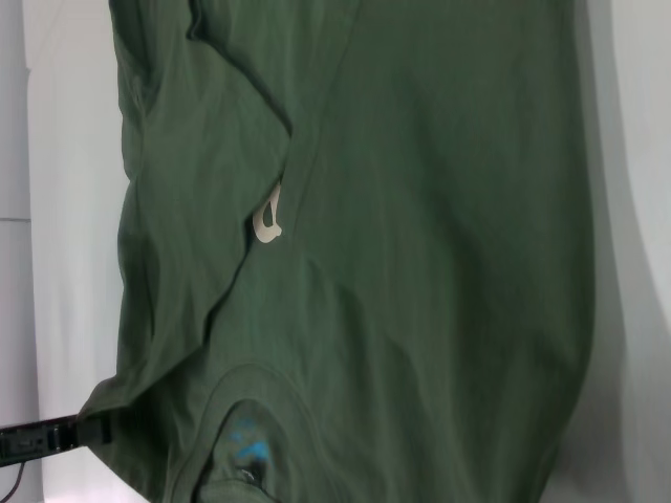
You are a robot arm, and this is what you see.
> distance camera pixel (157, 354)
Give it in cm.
That's 44.2 cm.
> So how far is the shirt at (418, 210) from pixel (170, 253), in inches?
It comes to 9.9 in.
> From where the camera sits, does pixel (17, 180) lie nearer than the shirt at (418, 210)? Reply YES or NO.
NO
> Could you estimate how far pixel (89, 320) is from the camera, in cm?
Looks like 66.9 cm.
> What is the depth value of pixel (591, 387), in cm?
Close to 19.7 cm.
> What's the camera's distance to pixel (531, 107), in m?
About 0.208 m.
